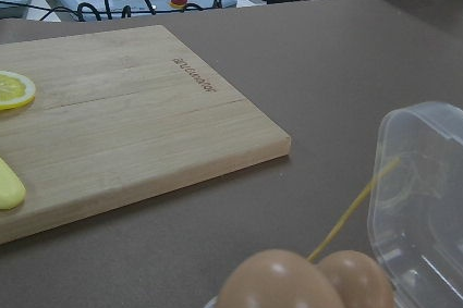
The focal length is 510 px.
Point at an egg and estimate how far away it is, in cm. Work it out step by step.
Location: (277, 302)
Edges: (217, 298), (340, 298)
Size in pixels = 340 - 217 = 123 px
True size: about 3.8 cm
Distance from the camera = focal length * true size / size in pixels = 510 * 3.8 / 123 = 15.8 cm
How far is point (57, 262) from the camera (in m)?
0.287
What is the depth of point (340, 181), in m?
0.384
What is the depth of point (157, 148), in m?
0.366
